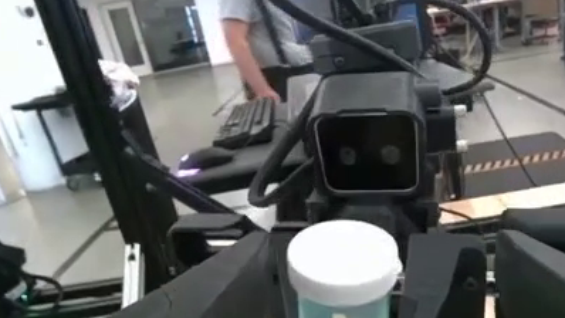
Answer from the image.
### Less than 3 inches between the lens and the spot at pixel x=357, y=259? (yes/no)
no

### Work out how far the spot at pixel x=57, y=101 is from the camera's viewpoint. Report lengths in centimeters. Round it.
approx. 380 centimeters

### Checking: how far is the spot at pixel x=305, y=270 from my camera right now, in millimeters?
approx. 104 millimeters

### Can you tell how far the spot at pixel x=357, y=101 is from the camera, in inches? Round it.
approx. 7 inches

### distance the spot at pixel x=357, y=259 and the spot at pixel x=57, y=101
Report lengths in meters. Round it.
approx. 4.10 meters

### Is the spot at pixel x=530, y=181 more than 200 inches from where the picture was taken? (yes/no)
no

